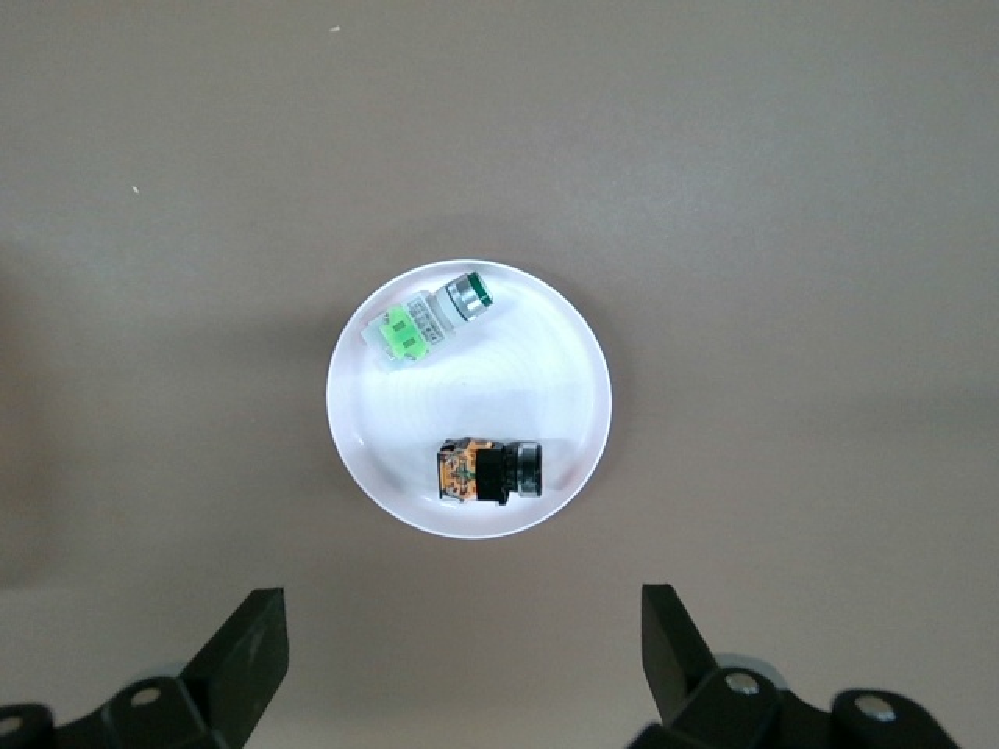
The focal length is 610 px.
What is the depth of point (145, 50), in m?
0.377
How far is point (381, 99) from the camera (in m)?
0.374
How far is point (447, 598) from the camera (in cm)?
43.6
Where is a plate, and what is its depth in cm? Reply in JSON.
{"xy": [522, 373], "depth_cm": 40.1}
